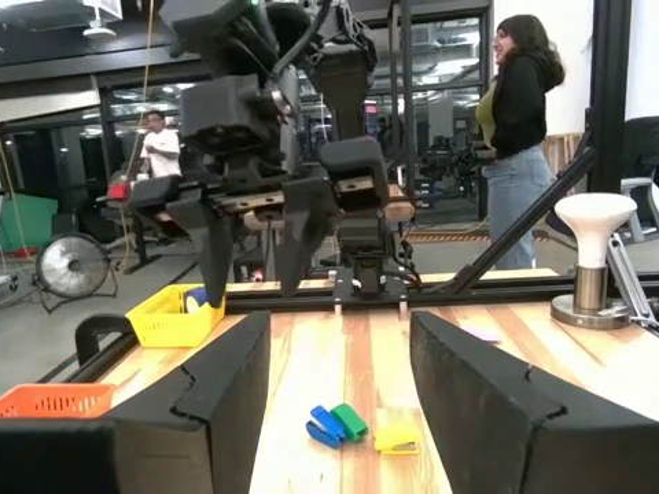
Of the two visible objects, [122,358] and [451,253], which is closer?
[122,358]

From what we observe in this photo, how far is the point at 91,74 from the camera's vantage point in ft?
14.949

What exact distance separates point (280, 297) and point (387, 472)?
46.3cm

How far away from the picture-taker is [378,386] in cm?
51.2

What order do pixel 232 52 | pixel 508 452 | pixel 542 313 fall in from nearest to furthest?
1. pixel 508 452
2. pixel 232 52
3. pixel 542 313

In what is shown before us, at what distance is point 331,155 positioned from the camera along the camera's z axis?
0.287 metres

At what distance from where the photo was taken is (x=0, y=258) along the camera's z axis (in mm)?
4627

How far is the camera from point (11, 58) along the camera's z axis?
14.548ft

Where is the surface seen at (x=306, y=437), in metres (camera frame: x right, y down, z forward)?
(-0.022, 0.184, 0.427)

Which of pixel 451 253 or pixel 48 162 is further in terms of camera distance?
pixel 48 162

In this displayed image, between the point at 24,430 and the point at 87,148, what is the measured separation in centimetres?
544.1

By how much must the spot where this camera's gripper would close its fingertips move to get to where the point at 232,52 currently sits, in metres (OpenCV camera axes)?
(-0.070, -0.154, 0.192)

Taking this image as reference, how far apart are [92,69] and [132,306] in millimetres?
2800

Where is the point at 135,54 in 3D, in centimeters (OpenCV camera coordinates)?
(-205.1, -203.6, 455.9)

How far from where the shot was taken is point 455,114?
174.90 inches

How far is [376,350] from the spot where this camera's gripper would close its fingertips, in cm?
50.8

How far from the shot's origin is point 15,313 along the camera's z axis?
347.3cm

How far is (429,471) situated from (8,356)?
3.146 m

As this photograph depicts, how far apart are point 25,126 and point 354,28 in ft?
17.404

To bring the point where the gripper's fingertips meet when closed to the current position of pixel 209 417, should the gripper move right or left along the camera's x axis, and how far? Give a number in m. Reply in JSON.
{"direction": "left", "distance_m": 0.019}

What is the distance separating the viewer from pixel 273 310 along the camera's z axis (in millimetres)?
768

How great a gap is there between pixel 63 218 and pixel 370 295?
5045mm

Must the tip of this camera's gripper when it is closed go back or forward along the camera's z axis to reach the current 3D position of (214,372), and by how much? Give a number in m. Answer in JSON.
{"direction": "back", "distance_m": 0.040}

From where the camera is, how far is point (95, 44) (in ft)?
14.768

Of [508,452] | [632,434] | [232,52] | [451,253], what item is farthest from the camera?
[451,253]

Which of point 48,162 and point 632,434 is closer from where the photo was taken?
point 632,434

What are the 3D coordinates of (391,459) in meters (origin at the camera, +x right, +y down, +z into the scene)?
(0.054, 0.186, 0.391)
